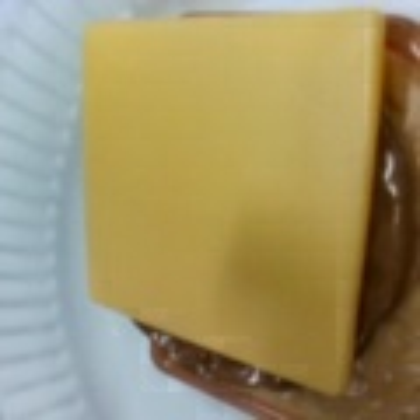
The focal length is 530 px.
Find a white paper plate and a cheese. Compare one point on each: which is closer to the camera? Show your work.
White paper plate: at (64, 355), depth ≈ 16.1 cm
Cheese: at (229, 162), depth ≈ 9.4 cm
Compare the depths: 9.4 < 16.1
Closer: cheese
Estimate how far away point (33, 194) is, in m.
0.152
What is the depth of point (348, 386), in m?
0.099
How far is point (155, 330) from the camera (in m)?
0.123
